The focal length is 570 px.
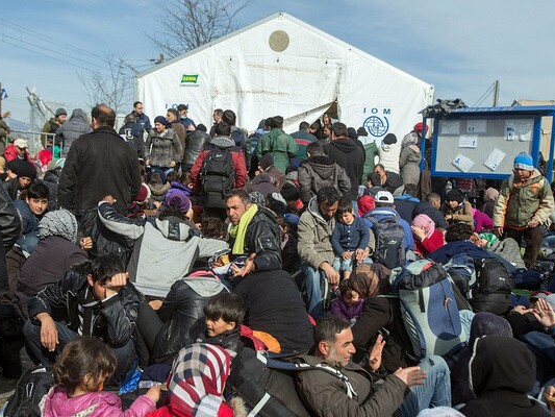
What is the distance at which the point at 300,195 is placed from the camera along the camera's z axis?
7.66 meters

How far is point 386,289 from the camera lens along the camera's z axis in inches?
177

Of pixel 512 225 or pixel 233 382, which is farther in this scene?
pixel 512 225

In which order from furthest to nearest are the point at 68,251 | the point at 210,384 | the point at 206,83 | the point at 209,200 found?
the point at 206,83 → the point at 209,200 → the point at 68,251 → the point at 210,384

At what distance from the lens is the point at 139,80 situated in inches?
557

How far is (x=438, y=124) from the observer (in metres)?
9.65

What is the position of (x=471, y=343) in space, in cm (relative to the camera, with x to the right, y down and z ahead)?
(135, 94, 397)

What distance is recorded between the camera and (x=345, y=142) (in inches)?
336

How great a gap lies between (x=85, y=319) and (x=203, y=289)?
2.97ft

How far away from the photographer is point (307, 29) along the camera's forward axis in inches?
525

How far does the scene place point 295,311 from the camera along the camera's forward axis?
14.6ft

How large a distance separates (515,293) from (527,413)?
10.6 feet

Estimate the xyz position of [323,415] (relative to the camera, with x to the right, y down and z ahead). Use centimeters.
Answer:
(25, 114, 314)

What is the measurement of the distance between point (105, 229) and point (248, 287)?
5.58 ft

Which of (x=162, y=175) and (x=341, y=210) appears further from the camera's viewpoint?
(x=162, y=175)

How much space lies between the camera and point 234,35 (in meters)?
13.7

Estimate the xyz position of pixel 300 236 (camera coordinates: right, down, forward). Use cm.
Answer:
(24, 29, 603)

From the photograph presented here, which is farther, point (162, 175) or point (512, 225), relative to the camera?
point (162, 175)

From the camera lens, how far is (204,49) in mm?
13817

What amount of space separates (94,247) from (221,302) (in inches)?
90.3

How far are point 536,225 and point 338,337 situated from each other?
4.50 meters

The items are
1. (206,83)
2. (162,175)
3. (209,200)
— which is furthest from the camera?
(206,83)

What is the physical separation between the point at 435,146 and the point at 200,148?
13.3 feet
